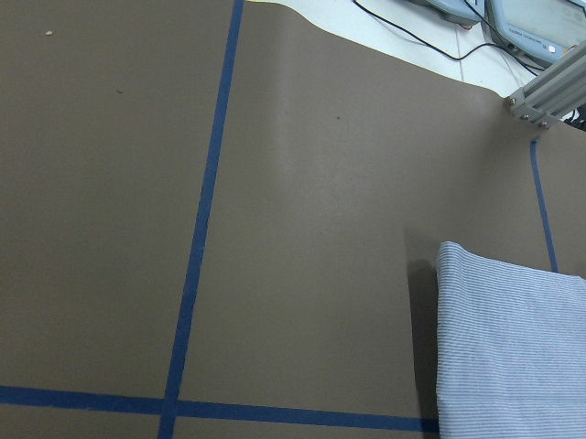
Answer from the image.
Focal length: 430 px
Input: How far does the camera sit from the point at [29, 208] (cm)? Roughly is fine. Don't use digits.
Output: Thirty centimetres.
Input: For the log: distance between the point at [29, 208] and the point at [194, 155] (cm)? Roughly is fine. Don't use digits.
Output: Thirteen centimetres.
Input: Roughly how much farther back than the point at [131, 420] is the point at [194, 155] (cm)? Roughly is fine. Don't use digits.
Output: Nine centimetres.
